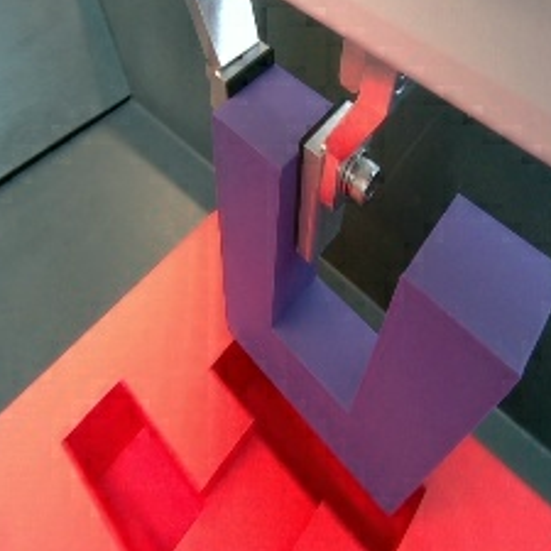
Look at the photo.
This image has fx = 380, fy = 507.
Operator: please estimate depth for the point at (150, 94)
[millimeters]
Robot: 386
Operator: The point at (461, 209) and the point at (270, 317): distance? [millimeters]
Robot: 80
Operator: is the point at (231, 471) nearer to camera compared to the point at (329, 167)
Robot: nope
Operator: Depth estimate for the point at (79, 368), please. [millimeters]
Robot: 194
